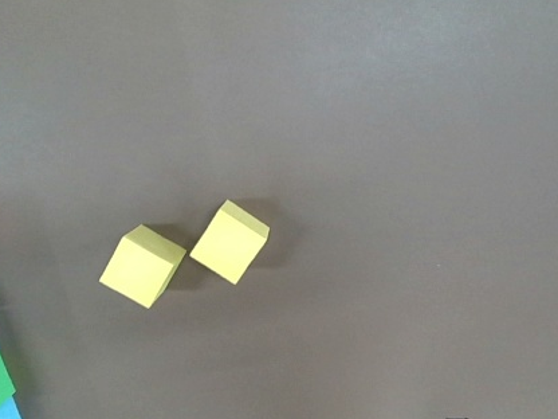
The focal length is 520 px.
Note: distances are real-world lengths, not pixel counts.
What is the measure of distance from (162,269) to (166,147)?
0.462 feet

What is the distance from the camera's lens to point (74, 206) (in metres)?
0.636

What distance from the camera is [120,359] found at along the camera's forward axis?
67.1cm

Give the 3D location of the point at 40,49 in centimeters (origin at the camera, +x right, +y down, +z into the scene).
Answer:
(-25.9, -17.5, 60.3)

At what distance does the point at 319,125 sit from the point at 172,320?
30.1 cm

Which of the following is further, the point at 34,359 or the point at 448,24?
the point at 34,359

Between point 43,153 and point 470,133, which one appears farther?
point 43,153

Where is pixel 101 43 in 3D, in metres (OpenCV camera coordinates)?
(-0.192, -0.180, 0.596)

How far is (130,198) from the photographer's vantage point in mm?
628

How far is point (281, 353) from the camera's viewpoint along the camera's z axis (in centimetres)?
65.3

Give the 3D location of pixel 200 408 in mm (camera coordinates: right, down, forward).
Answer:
(-102, 262, 677)

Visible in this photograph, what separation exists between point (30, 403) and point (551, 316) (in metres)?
0.684

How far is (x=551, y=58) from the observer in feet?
1.830

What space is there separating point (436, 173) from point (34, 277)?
1.647ft

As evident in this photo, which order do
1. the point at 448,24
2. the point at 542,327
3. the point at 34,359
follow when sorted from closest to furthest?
the point at 448,24, the point at 542,327, the point at 34,359

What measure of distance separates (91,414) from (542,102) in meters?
0.681

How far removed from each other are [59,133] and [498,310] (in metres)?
0.563

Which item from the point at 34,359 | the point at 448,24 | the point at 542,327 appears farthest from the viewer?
the point at 34,359

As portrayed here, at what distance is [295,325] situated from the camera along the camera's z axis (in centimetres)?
64.4

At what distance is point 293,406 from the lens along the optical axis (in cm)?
66.7

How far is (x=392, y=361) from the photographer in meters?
0.644

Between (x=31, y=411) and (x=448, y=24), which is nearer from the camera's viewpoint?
(x=448, y=24)

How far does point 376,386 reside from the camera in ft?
2.138
